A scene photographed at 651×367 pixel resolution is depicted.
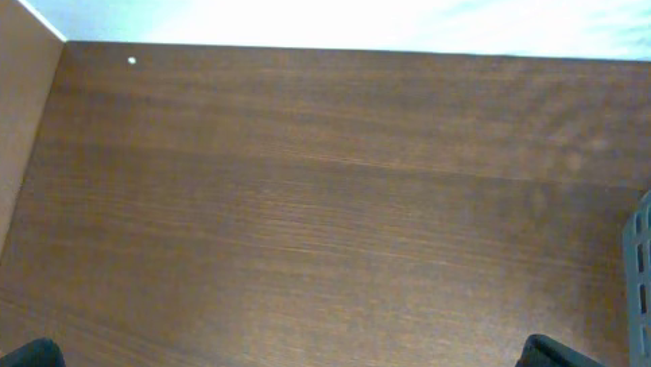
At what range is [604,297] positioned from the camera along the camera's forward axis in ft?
1.440

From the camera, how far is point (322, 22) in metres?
0.513

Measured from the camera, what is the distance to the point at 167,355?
0.463m

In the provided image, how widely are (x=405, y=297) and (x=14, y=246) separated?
478 millimetres

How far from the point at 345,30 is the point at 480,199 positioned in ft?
0.808

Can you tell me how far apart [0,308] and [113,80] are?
0.318 meters

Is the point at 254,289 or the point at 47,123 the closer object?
the point at 254,289

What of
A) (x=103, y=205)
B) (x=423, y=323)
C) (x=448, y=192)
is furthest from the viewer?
(x=103, y=205)

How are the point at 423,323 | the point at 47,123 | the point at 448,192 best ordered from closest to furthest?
the point at 423,323 → the point at 448,192 → the point at 47,123

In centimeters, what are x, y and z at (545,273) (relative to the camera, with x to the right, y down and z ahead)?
(22.4, 9.2, 45.2)

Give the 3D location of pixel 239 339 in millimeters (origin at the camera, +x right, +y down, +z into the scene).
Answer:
(-93, 168, 461)

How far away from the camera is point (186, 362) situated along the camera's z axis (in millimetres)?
458

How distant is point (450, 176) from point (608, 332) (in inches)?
8.51

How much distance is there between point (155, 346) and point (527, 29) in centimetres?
53.0

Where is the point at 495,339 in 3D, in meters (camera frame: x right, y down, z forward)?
(0.170, 0.156, 0.437)

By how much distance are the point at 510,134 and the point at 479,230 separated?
0.117m

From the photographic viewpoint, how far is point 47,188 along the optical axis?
0.542 metres

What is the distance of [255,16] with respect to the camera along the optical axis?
51.5 centimetres

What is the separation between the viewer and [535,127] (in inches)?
19.69

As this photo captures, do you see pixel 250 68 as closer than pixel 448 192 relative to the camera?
No

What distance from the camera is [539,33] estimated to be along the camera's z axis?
0.488 metres

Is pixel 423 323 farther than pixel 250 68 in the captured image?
No

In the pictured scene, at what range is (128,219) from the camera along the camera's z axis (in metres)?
0.517
